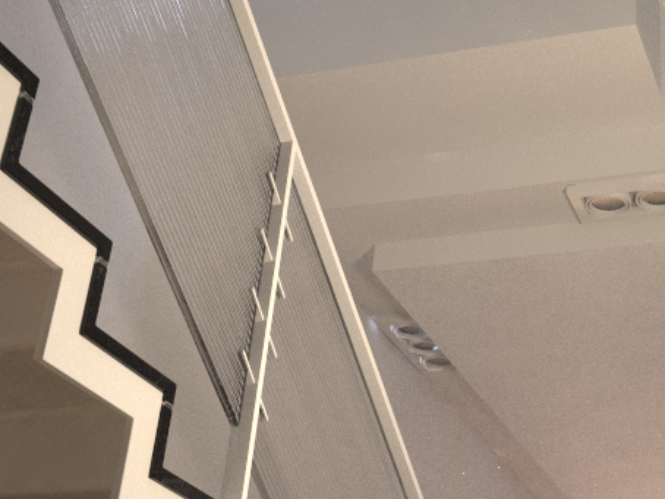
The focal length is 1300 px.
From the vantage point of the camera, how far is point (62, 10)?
2.34 meters

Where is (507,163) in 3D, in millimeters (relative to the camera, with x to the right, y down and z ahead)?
(660, -326, 4855)

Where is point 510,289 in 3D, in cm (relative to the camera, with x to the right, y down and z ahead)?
(73, 16, 528)

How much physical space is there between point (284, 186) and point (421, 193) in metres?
1.94

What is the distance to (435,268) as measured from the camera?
518 centimetres

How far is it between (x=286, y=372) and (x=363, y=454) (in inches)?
18.6

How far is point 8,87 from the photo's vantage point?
2268 millimetres

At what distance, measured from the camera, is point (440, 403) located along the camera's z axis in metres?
6.73

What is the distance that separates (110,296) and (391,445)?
107 centimetres

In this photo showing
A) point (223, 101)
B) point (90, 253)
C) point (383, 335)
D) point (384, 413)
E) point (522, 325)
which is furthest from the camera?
point (383, 335)

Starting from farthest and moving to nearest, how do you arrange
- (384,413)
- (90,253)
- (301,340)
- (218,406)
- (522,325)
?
(522,325) > (218,406) > (384,413) > (301,340) > (90,253)

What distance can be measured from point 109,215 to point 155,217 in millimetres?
1619

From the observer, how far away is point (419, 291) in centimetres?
539

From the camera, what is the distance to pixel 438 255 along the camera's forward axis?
17.0 feet

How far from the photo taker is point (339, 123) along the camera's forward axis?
490cm

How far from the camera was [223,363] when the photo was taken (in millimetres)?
2739

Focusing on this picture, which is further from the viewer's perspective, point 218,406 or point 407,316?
point 407,316

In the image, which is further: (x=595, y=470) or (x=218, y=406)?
(x=595, y=470)

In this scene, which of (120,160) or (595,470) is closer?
(120,160)

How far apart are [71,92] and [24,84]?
1.74 m

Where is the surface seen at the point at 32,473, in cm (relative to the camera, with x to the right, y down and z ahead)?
(-57, 43, 262)

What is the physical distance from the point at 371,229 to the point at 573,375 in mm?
1448

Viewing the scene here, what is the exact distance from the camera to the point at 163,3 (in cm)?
265
